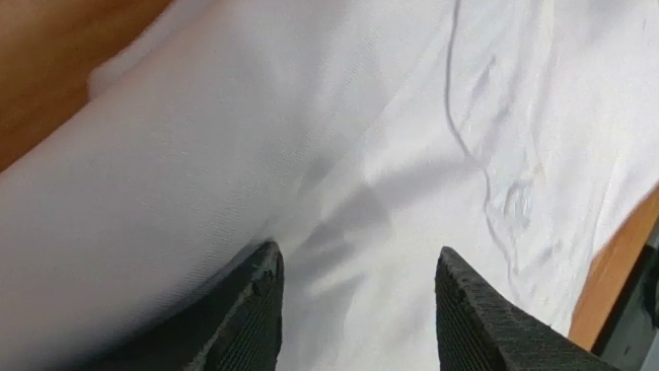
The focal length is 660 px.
the white cloth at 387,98 offset left or right of the gripper = 0.3 inches right.
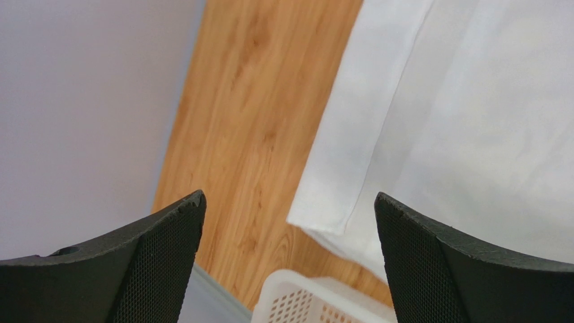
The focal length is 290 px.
the white cloth at 467,155 offset left or right of the gripper = 7.8 inches right.
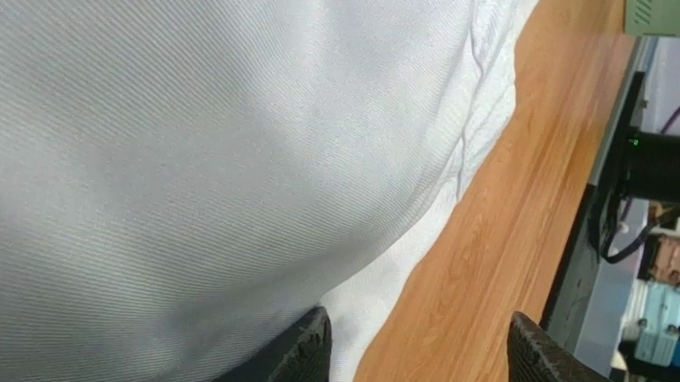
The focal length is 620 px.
the white cloth at 152,101 offset left or right of the gripper = 1.6 inches left.
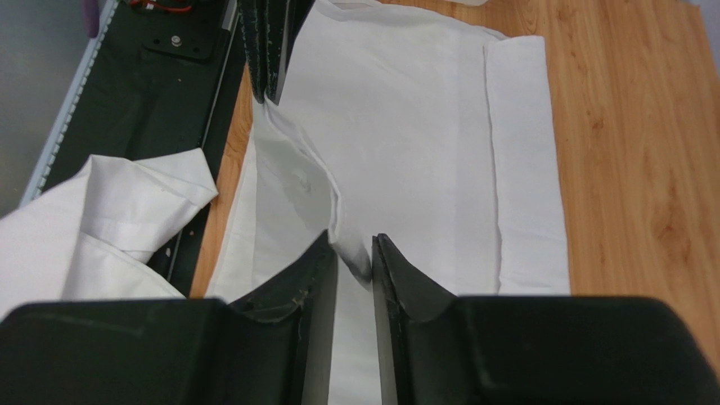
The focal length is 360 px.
the cloth at 411,117 offset left or right of the gripper = 2.6 inches right.
